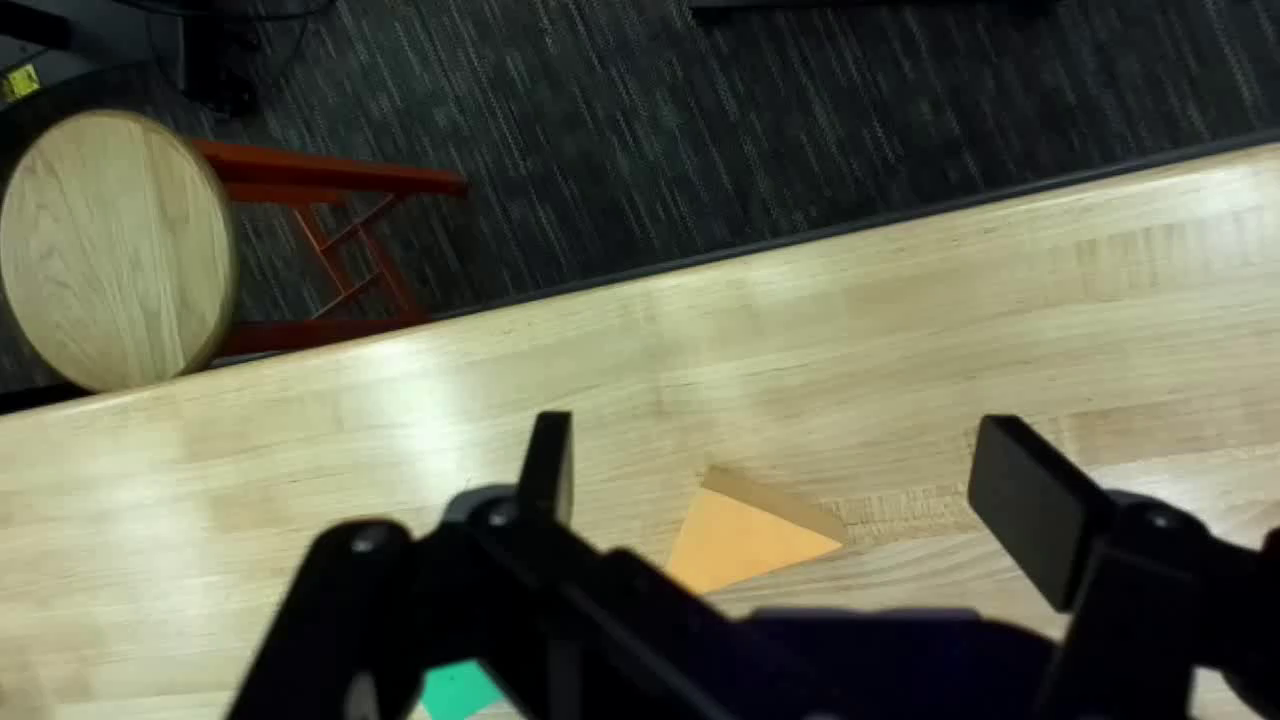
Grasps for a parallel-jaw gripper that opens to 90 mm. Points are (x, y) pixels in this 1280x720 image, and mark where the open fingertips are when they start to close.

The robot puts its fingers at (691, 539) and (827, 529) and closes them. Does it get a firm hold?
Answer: No

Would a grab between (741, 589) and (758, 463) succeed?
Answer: Yes

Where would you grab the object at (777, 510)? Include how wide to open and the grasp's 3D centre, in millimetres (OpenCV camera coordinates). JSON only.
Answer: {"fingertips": [[734, 593], [782, 473]], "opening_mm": 71, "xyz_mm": [61, 91, 383]}

